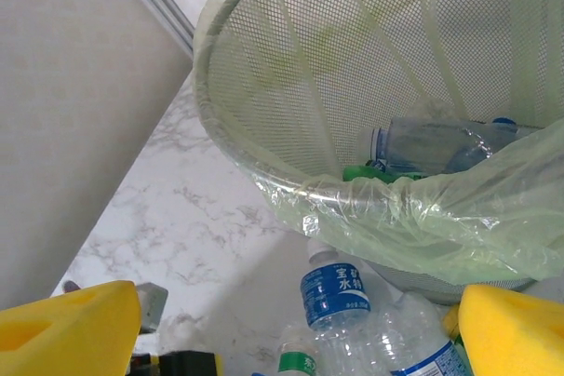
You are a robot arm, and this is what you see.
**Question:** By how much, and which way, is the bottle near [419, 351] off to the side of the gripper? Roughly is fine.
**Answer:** Right 9 cm

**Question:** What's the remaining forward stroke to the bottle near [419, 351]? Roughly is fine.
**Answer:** 13 cm

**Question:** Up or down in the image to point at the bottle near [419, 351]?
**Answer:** Down

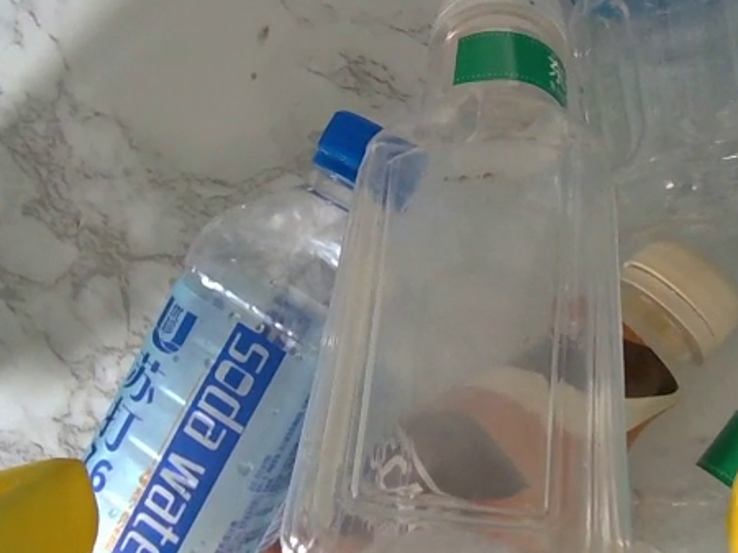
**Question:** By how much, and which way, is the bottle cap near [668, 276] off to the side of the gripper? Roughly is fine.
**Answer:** Right 7 cm

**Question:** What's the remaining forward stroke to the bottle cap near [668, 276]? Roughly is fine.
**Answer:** 8 cm

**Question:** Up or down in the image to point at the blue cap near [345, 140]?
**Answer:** Up

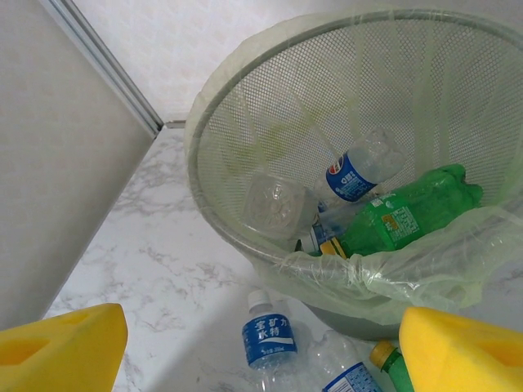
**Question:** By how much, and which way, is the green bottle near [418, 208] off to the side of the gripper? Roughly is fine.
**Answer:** Right 15 cm

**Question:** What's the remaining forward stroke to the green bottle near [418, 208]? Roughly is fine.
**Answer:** 21 cm

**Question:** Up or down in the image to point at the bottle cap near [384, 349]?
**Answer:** Down

